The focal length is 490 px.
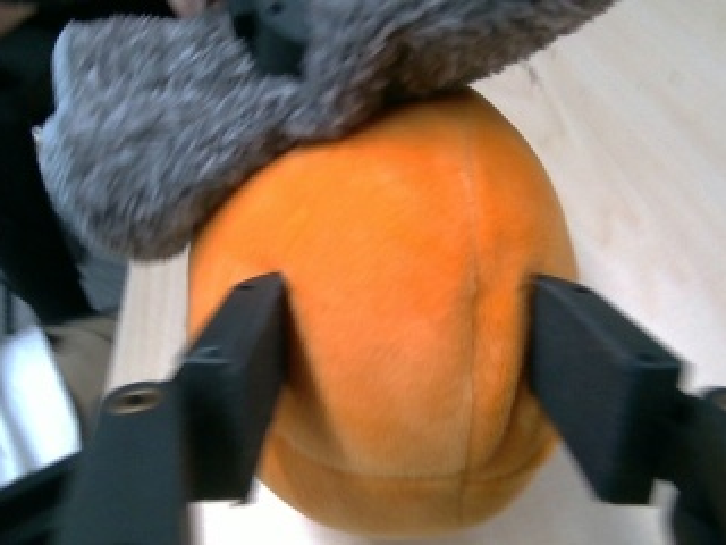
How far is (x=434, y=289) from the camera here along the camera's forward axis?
85 millimetres

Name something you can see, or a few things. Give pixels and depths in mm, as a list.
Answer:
- ball [389,228]: 91 mm
- cloth [162,126]: 118 mm

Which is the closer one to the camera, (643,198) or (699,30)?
(643,198)

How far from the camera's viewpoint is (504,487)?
0.091 meters

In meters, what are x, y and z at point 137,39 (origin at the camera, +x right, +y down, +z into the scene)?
(-0.057, -0.059, 0.123)

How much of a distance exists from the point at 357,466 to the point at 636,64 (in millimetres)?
351

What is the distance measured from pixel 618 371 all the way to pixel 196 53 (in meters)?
0.114

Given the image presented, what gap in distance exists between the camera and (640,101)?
0.995ft

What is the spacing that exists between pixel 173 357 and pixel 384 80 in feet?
0.545

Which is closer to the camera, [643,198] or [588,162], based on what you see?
[643,198]

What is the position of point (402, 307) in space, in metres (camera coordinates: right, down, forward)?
(0.007, 0.006, 0.085)

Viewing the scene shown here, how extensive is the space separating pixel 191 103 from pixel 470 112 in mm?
65

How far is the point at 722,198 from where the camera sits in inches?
9.66

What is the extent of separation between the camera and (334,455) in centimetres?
8.8

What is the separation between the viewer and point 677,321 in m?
0.205

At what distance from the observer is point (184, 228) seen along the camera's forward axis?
0.127 meters

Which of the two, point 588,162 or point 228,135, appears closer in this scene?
point 228,135

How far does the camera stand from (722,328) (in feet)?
0.658
